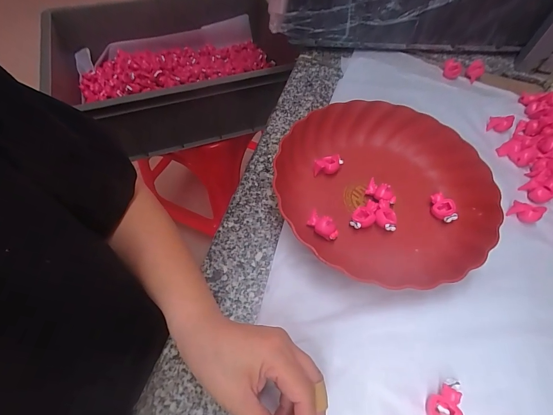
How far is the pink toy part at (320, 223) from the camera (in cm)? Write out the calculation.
Opposite edges: (309, 217), (338, 235)
Physical size ~ 3.8 cm
Size in the image = sqrt((338 - 309)**2 + (235 - 217)**2) = 34 px
Focal length ~ 310 px
Distance from the camera = focal length * physical size / size in the image = 310 * 3.8 / 34 = 34.6 cm
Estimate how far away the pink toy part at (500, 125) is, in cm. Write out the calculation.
Opposite edges: (486, 125), (513, 123)
Physical size ~ 3.9 cm
Size in the image = sqrt((513 - 486)**2 + (125 - 123)**2) = 27 px
Distance from the camera = focal length * physical size / size in the image = 310 * 3.9 / 27 = 44.8 cm
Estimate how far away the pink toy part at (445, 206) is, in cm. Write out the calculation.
Opposite edges: (441, 193), (441, 220)
Physical size ~ 3.3 cm
Size in the image = 220 - 193 = 27 px
Distance from the camera = focal length * physical size / size in the image = 310 * 3.3 / 27 = 37.9 cm
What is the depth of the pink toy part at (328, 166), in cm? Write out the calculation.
Opposite edges: (313, 168), (343, 162)
Physical size ~ 3.9 cm
Size in the image = sqrt((343 - 313)**2 + (168 - 162)**2) = 31 px
Distance from the camera = focal length * physical size / size in the image = 310 * 3.9 / 31 = 39.0 cm
